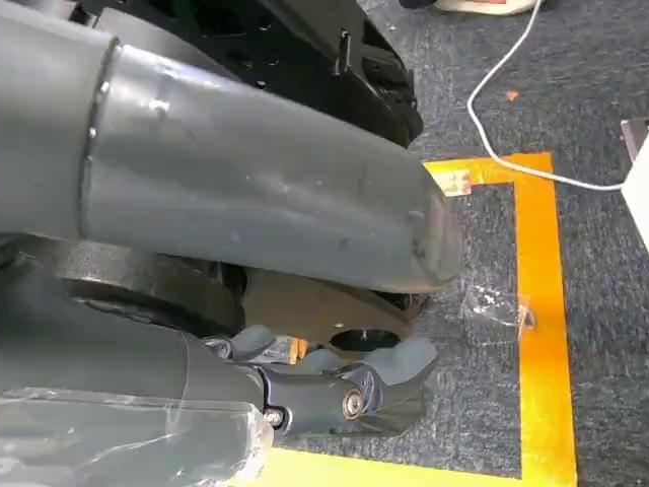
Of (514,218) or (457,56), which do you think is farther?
(457,56)

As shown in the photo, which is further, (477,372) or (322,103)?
(477,372)

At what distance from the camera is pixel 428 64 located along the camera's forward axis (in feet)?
3.512

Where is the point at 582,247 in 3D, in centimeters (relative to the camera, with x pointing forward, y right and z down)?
(69.1, 40.6, 0.6)

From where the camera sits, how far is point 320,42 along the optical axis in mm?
301

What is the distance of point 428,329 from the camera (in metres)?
0.688

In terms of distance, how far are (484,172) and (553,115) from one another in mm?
193

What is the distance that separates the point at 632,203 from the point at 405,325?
1.974 ft

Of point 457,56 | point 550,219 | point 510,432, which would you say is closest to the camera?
point 510,432

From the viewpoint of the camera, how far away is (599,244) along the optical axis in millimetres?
686

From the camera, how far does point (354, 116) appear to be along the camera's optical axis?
349 millimetres

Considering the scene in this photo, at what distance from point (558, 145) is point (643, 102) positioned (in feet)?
0.584

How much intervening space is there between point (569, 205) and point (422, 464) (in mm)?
481

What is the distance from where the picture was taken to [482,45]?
3.458 ft

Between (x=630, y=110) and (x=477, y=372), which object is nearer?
(x=477, y=372)

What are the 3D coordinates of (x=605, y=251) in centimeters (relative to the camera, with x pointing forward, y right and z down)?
(67.7, 43.4, 1.2)

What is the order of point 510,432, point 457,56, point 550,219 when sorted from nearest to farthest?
point 510,432 → point 550,219 → point 457,56

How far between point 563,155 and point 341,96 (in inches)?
24.84

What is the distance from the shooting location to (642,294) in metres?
0.625

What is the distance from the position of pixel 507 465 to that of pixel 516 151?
0.552 meters

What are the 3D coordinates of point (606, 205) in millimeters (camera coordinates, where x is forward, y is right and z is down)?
(720, 463, -62)

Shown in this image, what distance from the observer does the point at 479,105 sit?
936 millimetres

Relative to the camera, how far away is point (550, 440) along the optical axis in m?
0.558
